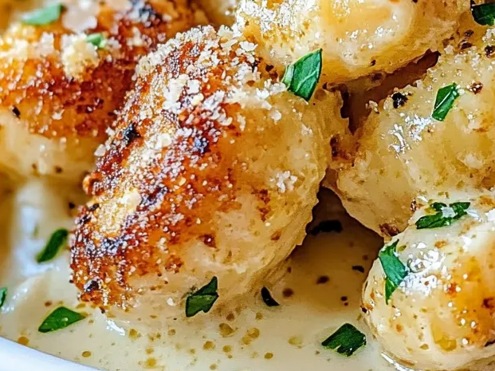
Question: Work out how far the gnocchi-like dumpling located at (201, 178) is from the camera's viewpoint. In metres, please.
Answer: About 0.180 m.

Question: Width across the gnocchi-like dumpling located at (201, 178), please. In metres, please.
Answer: Something like 0.025 m.

